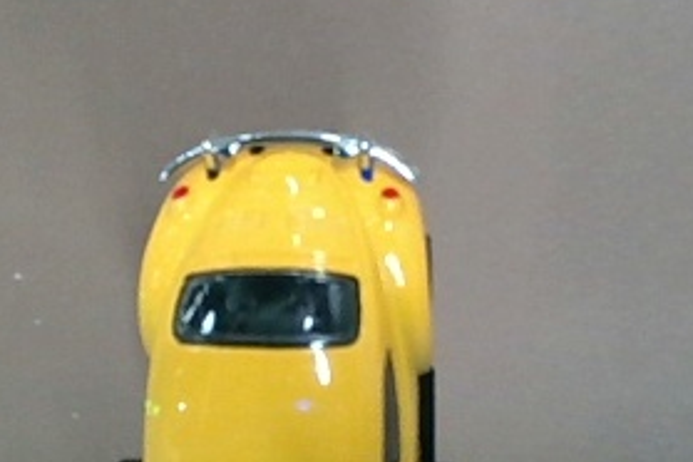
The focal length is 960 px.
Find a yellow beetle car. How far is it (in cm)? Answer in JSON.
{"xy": [286, 301], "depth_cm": 13.7}
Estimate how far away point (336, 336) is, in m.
0.136
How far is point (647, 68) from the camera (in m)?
0.214
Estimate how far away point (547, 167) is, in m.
0.218
